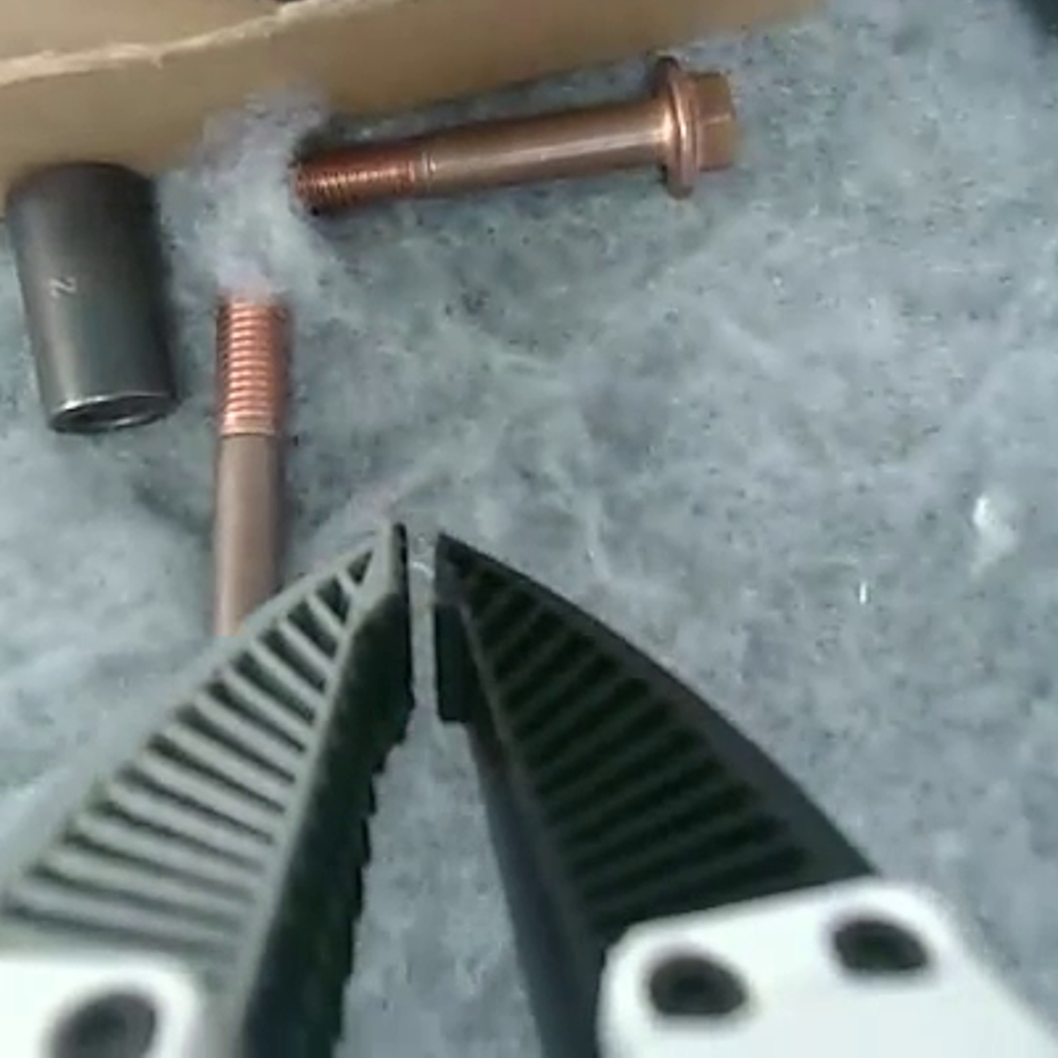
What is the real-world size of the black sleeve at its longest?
around 1.5 inches

